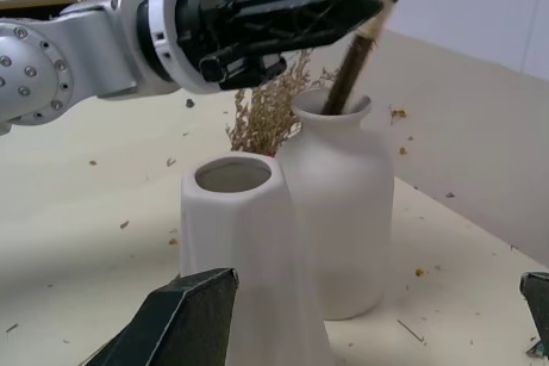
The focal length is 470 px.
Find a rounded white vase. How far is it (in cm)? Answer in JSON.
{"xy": [337, 165], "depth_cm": 26.0}
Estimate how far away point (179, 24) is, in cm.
24.3
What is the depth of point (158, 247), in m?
0.376
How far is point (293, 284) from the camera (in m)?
0.199
